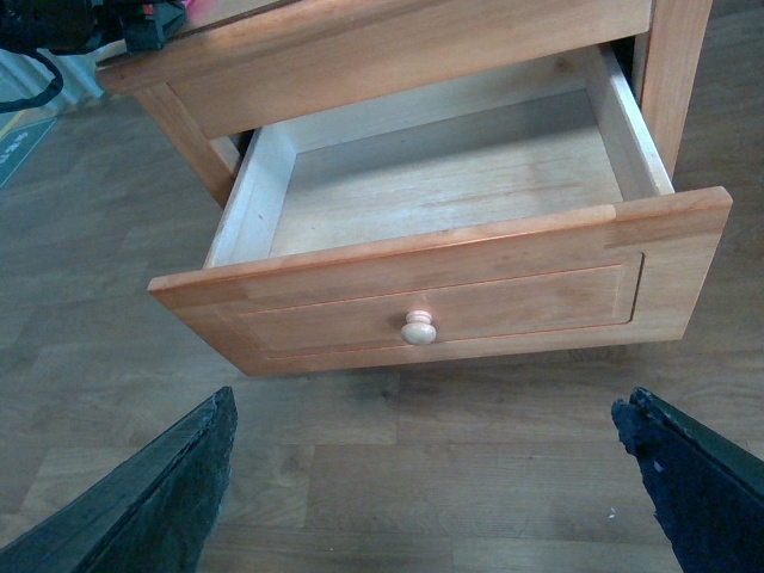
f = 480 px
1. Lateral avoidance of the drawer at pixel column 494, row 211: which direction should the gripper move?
Left
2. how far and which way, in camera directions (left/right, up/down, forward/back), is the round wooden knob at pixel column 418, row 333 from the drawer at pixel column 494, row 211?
7.7 centimetres to the left; 10.1 centimetres down; 10.0 centimetres back
